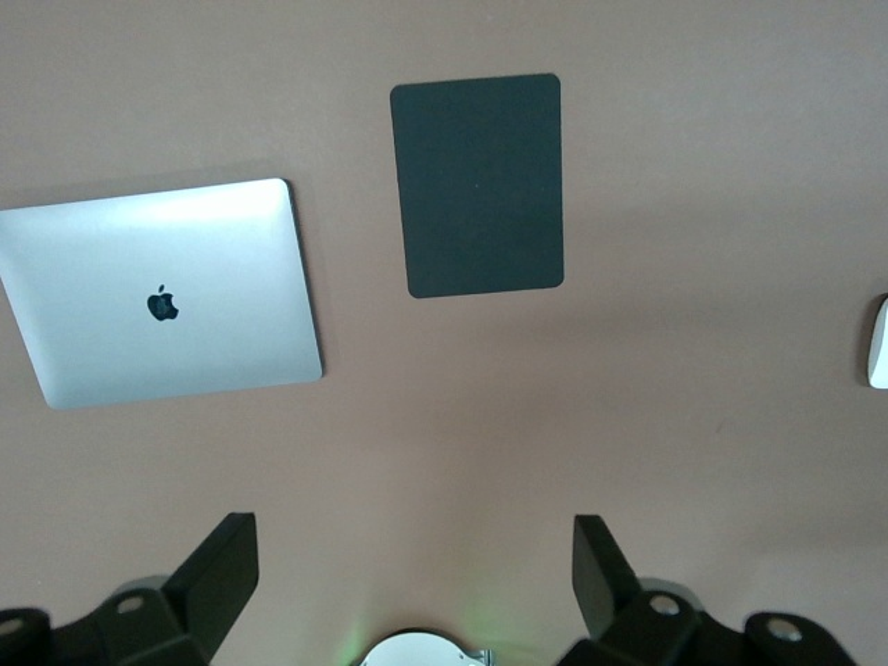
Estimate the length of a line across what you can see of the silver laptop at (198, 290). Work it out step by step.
Real size ~ 30.6 cm
Opposite edges: (14, 312), (303, 278)
Apparent size = sqrt((303 - 14)**2 + (312 - 278)**2) = 291 px
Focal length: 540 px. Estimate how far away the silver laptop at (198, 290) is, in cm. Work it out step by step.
Distance = focal length * real size / apparent size = 540 * 30.6 / 291 = 56.8 cm
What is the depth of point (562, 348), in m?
0.595
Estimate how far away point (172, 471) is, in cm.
62.0
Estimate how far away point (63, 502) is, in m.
0.626
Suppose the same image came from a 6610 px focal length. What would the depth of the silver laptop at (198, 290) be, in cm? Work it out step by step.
Distance = focal length * real size / apparent size = 6610 * 30.6 / 291 = 695.1 cm
